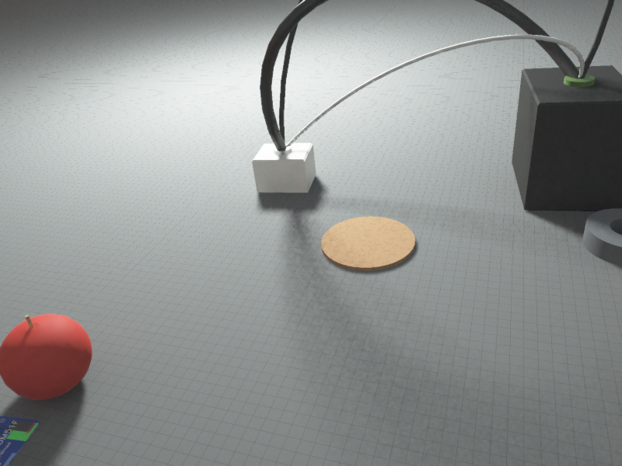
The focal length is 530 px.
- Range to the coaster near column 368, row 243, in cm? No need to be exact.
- 53 cm
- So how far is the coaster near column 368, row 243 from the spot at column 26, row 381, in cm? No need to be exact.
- 32 cm
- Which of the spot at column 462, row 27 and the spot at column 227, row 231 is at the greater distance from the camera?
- the spot at column 462, row 27
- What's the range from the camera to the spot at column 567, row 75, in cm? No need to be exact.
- 54 cm
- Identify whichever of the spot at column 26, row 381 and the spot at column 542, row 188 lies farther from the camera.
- the spot at column 542, row 188
